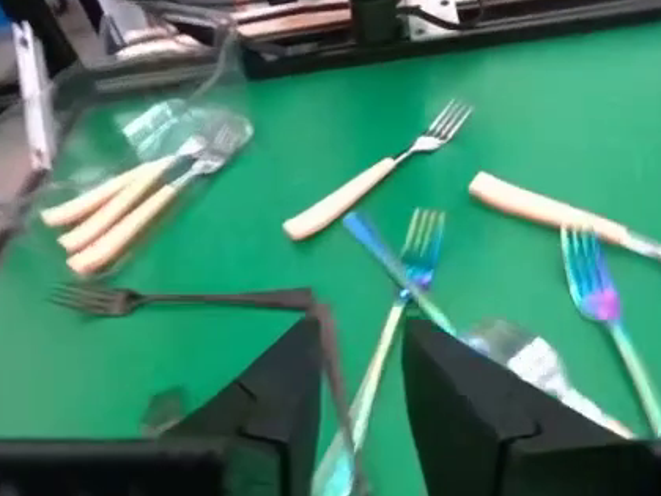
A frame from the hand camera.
Fingertips: closer than 38cm to the tan-handled fork @ (313, 219)? (Y/N)
Answer: Y.
Tell me the along-axis distance from the gripper's tips to the blue iridescent fork @ (590, 281). (in centimetres) Tell me briefly.
Answer: The along-axis distance from the fingertips to the blue iridescent fork @ (590, 281) works out to 21.7cm.
Relative to the hand, does the blue iridescent fork @ (590, 281) fall on the left or right? Tell me briefly.
Answer: To grasp the blue iridescent fork @ (590, 281), the jaws have to slide right.
